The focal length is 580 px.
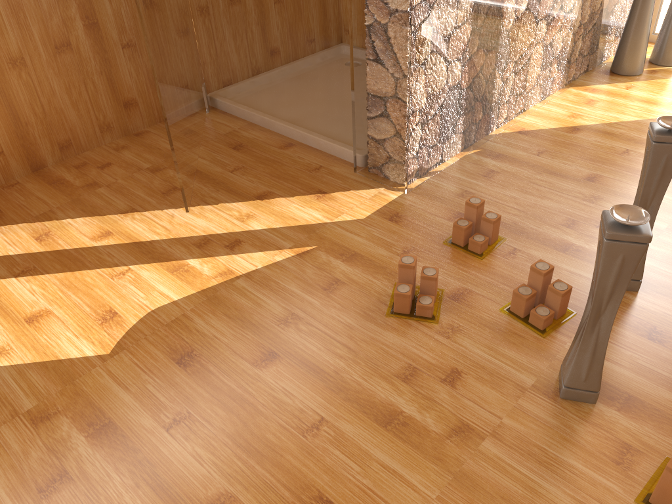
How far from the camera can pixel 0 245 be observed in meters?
1.92

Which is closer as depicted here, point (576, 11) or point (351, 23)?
point (351, 23)

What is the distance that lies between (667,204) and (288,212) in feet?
4.13

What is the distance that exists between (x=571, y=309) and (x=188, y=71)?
166 centimetres

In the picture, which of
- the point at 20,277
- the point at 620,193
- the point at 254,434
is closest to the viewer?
the point at 254,434

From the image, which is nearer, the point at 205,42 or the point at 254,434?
the point at 254,434

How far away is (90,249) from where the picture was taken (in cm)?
188

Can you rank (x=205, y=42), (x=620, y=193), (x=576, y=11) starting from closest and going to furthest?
(x=620, y=193), (x=576, y=11), (x=205, y=42)

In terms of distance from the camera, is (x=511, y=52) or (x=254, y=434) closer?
(x=254, y=434)

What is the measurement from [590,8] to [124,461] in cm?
257

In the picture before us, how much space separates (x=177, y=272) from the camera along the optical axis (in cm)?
176

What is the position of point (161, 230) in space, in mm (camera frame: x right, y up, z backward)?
(-582, 71, -1943)

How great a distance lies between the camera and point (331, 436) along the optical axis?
126cm

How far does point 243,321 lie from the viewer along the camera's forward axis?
1.57 metres

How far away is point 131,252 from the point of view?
1.85m

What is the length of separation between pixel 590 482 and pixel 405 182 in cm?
115

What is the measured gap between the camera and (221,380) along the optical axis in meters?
1.41

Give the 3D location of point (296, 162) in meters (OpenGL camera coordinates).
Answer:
(-0.16, 0.35, -2.28)

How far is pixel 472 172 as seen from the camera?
215 centimetres

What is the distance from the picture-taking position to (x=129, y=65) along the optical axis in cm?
244

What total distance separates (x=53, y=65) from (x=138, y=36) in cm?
37

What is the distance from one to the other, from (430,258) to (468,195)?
389mm

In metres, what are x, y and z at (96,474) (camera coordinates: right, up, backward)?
(-0.50, -0.46, -1.22)
